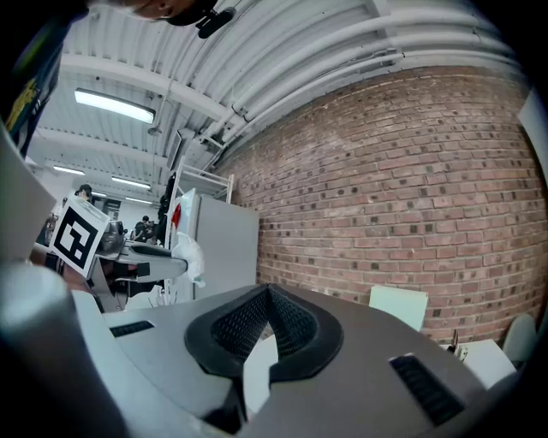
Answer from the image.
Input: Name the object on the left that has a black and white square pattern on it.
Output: It is a printed fiducial marker, like an ArUco tag.
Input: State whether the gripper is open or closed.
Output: The gripper looks closed or nearly closed, with its black fingertips meeting at the far end.
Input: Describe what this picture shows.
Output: A fisheye view past a gripper shows a workshop-like room with a brick wall, a white ceiling with pipes and lights, a tall grey cabinet, and desks in the background.
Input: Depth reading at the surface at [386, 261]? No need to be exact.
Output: 50cm
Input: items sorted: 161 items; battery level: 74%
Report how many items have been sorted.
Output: 161 items
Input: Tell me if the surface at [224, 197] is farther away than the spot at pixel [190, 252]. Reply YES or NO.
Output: YES
